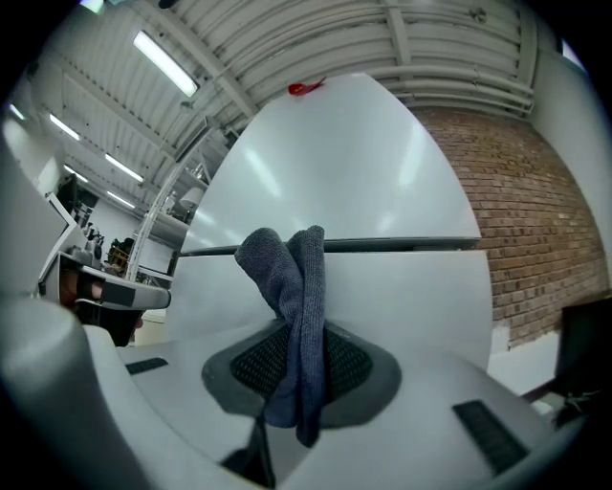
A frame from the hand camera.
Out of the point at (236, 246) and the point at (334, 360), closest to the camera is the point at (334, 360).
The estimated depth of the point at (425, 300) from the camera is 9.4 cm.
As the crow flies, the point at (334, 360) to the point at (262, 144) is 42.9 cm.
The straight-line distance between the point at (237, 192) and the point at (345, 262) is 24.2 cm.
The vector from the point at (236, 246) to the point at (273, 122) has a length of 42.8 cm.
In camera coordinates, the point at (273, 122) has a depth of 36.3 cm.
